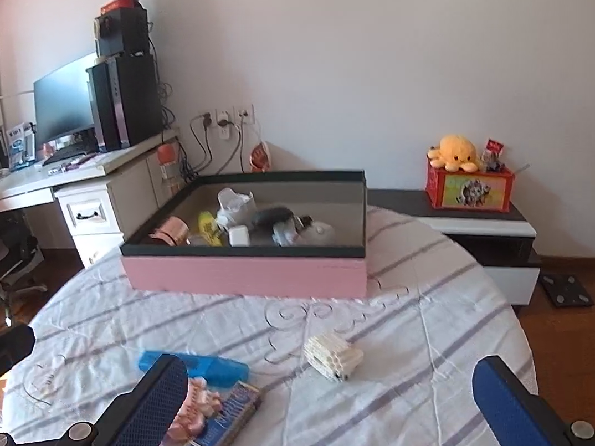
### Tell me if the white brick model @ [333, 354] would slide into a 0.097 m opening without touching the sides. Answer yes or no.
Yes

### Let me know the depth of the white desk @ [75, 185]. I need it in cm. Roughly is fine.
97 cm

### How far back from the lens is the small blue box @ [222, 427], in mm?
209 mm

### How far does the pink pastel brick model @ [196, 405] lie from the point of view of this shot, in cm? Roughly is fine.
21 cm

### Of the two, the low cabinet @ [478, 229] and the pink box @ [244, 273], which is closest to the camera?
The pink box

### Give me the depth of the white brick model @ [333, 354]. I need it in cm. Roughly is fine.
25 cm

